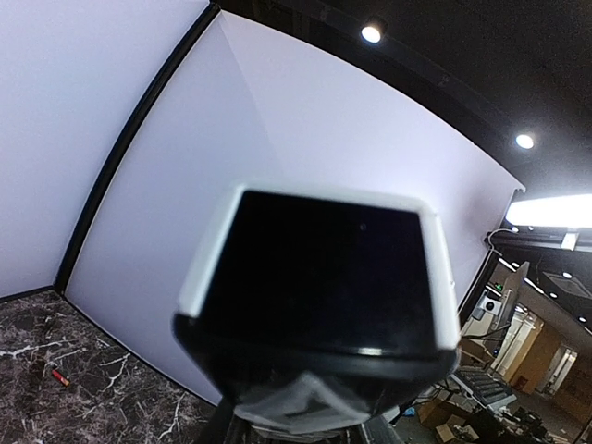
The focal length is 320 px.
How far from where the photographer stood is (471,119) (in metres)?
2.700

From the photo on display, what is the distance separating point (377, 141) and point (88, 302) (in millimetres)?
923

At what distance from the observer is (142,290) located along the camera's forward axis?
78.2 centimetres

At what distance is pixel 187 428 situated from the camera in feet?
1.865

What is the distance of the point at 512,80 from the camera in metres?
1.941

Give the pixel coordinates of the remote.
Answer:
[314, 278]

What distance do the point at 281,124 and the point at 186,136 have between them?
250 mm

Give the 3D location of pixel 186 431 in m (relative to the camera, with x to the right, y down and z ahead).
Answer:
(-0.218, 0.447, 0.557)

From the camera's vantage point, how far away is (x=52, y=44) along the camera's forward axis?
401 mm

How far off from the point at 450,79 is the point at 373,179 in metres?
2.392

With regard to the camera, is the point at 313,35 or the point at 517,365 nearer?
the point at 313,35

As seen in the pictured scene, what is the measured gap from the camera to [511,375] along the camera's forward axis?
445.4 centimetres

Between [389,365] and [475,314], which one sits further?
[475,314]

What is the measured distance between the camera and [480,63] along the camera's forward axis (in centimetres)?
203.6

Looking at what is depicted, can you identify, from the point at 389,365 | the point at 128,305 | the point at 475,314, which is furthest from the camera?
the point at 128,305

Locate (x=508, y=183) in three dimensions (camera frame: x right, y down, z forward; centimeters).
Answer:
(61.0, -11.0, 73.0)

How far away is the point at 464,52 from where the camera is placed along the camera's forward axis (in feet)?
6.716

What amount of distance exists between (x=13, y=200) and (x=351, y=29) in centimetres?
276.2
